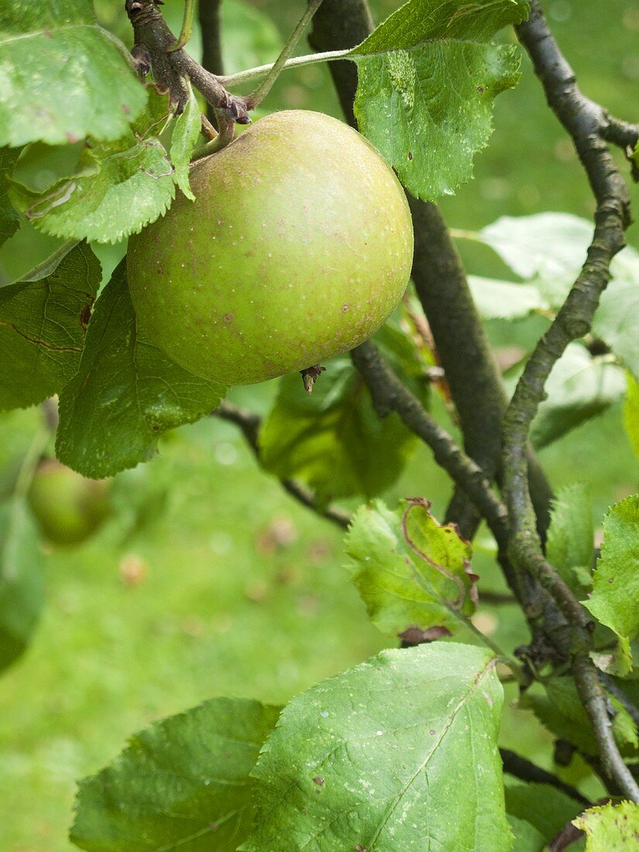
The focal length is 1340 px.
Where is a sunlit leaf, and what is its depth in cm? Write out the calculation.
Position in the image: (410, 568)
Endpoints: (358, 510), (458, 628)
Span in pixels = √((458 - 358)² + (628 - 510)²) = 155 px
Real span ≈ 4.2 cm
Distance = focal length × real span / span in pixels = 1340 × 4.2 / 155 = 36.3 cm
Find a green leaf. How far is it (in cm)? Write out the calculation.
Position in the image: (125, 392)
Endpoints: (109, 475), (125, 261)
Span in pixels = √((125 - 109)² + (475 - 261)²) = 215 px
Real span ≈ 5.7 cm
Distance = focal length × real span / span in pixels = 1340 × 5.7 / 215 = 35.5 cm
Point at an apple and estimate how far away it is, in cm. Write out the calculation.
Position in the image: (275, 253)
Endpoints: (152, 342), (388, 166)
Span in pixels = √((388 - 152)² + (342 - 166)²) = 294 px
Real span ≈ 6.6 cm
Distance = focal length × real span / span in pixels = 1340 × 6.6 / 294 = 30.1 cm
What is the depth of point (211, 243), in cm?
29.7
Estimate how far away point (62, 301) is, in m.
0.338
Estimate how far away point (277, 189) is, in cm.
29.7
